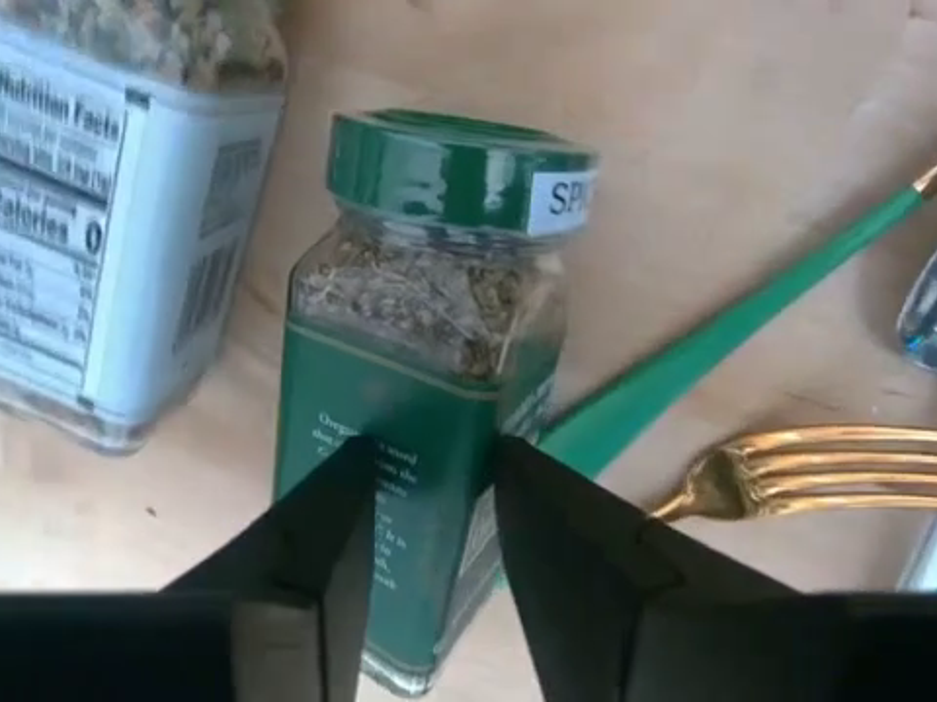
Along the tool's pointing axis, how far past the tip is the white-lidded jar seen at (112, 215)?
The approach depth from the fingertips to the white-lidded jar seen at (112, 215) is about 0.3 in.

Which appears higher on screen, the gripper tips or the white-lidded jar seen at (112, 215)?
In the picture, the white-lidded jar seen at (112, 215) appears higher than the gripper tips.

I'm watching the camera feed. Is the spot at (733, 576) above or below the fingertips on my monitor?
The spot at (733, 576) appears below the fingertips in the shot.

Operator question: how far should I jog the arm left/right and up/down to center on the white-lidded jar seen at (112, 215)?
Aligning the claw with the white-lidded jar seen at (112, 215) in the end effector's frame takes 2.1 in to the left and 1.7 in up.

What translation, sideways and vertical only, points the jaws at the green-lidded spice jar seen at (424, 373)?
The gripper is lined up with the green-lidded spice jar seen at (424, 373) once it moves 0.1 in to the left and 0.8 in up.

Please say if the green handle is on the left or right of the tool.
The green handle lies to the gripper's right.

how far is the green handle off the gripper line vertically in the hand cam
Measured in the wrist cam image, the green handle's vertical distance from the end effector's aim line is 0.6 in up.

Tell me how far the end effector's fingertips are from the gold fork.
Distance from the claw tips to the gold fork is estimated at 3.4 in.

